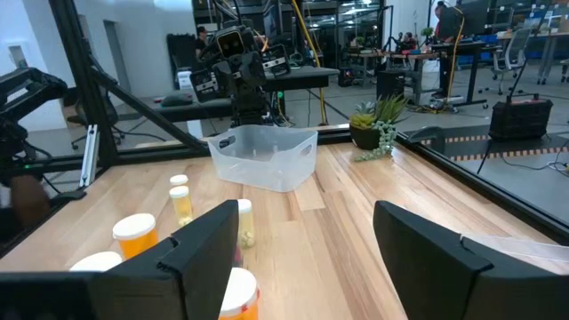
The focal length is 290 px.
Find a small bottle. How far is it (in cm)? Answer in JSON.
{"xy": [245, 239], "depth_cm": 38.6}
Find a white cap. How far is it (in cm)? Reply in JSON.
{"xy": [137, 225], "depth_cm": 34.1}
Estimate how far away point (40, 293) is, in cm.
3.5
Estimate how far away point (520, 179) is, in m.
2.138
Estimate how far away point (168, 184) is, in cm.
59.5
